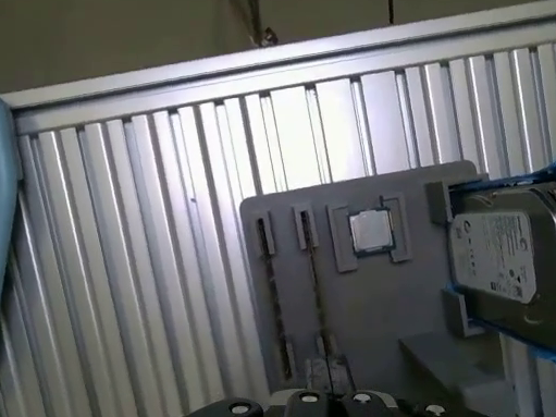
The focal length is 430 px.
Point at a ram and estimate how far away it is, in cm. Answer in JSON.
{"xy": [316, 294], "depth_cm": 36.9}
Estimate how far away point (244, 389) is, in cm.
38.3
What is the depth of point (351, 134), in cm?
37.0
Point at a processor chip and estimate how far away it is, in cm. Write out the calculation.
Position in the image: (370, 230)
Opposite edges: (368, 211), (374, 251)
Apparent size = sqrt((374 - 368)^2 + (251 - 211)^2) = 40 px
Actual size ≈ 3.5 cm
Distance from the camera = focal length * actual size / apparent size = 430 * 3.5 / 40 = 37.6 cm
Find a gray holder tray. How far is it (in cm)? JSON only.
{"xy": [403, 322], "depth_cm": 37.6}
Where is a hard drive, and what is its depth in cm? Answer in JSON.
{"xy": [517, 261], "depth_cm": 27.0}
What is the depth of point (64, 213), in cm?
36.6
